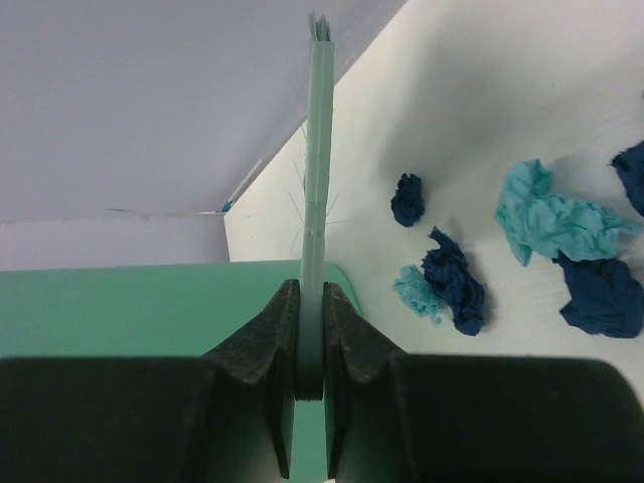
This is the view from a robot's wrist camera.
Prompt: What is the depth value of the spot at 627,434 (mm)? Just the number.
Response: 31

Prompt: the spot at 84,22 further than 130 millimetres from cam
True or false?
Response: True

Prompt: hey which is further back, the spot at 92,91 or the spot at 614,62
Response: spot at 92,91

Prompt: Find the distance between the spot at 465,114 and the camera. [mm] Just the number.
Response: 234

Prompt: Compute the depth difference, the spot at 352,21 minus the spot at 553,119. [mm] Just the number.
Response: 121

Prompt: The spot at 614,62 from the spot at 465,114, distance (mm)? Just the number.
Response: 78

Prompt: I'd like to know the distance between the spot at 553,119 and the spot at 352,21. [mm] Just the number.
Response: 188

